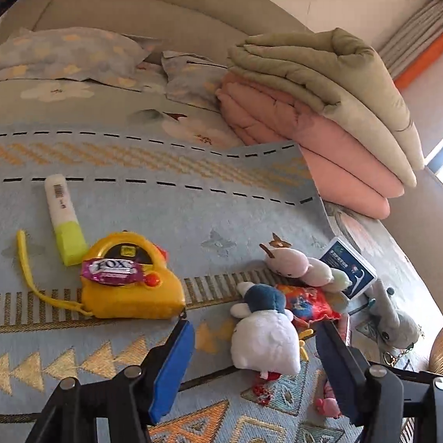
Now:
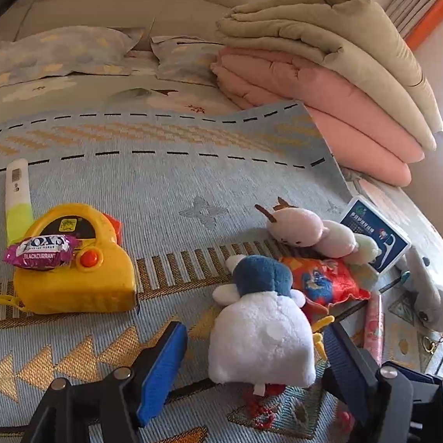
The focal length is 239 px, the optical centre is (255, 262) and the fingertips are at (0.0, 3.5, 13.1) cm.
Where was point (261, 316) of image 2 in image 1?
[267, 325]
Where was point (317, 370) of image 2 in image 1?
[301, 366]
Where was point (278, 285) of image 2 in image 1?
[277, 306]
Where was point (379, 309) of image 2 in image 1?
[347, 328]
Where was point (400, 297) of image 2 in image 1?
[366, 319]
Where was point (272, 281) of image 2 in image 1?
[274, 303]
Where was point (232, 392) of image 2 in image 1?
[244, 377]
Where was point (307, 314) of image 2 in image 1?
[295, 326]
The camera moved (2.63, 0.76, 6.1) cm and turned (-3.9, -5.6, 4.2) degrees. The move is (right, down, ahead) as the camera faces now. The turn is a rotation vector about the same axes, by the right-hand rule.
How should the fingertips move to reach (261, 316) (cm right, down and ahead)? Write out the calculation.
In image 1: (267, 325)
Lens distortion: small
Without the rotation = (267, 325) rotated by (3.9, 5.6, -4.2) degrees = (294, 307)
Shift in x = 294 - 261 = 33 px
Pixels from centre = 294 - 255 = 39 px
Depth = (focal length * move right - pixels from centre * move ahead) / shift = (239 * 2.63 - 39 * 6.1) / 33 = (628.57 - 237.9) / 33 = 390.67 / 33 = 11.8 cm
Right of the camera = (x - centre x) * depth / focal length = (261 - 255) * 11.8 / 239 = 0.3 cm
Down from the camera = (y - centre y) * depth / focal length = (316 - 262) * 11.8 / 239 = 2.7 cm
Offset = (right, down, depth) - fingertips = (0.3, 2.7, 11.8) - (0.0, 3.5, 13.1) = (0.3, -0.8, -1.3) cm
Between the fingers? maybe
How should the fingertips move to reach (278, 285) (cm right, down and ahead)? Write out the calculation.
In image 1: (277, 306)
Lens distortion: small
Without the rotation = (277, 306) rotated by (3.9, 5.6, -4.2) degrees = (303, 287)
Shift in x = 303 - 278 = 25 px
Pixels from centre = 303 - 255 = 48 px
Depth = (focal length * move right - pixels from centre * move ahead) / shift = (239 * 2.63 - 48 * 6.1) / 25 = (628.57 - 292.8) / 25 = 335.77 / 25 = 13.4 cm
Right of the camera = (x - centre x) * depth / focal length = (278 - 255) * 13.4 / 239 = 1.3 cm
Down from the camera = (y - centre y) * depth / focal length = (285 - 262) * 13.4 / 239 = 1.3 cm
Offset = (right, down, depth) - fingertips = (1.3, 1.3, 13.4) - (0.0, 3.5, 13.1) = (1.3, -2.2, 0.3) cm
Between the fingers? no
